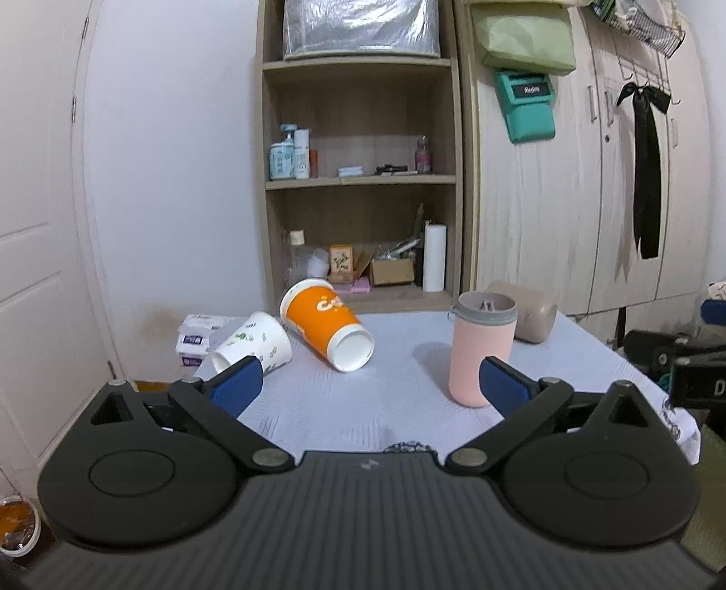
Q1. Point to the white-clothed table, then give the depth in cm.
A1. x=399, y=386, 38 cm

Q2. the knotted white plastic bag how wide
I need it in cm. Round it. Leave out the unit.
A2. no knotted white plastic bag in view

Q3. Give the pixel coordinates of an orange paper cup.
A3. x=327, y=325

